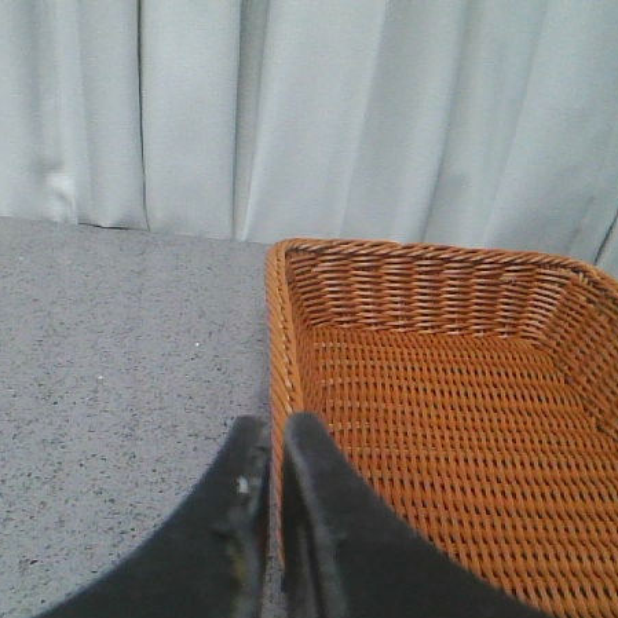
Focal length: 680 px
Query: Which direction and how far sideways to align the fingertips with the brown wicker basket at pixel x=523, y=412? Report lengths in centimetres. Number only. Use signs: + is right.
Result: +15
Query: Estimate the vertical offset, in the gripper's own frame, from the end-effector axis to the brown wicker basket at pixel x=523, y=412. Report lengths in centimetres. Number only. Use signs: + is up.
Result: -13
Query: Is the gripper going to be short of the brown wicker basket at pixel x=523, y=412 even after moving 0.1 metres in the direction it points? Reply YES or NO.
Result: YES
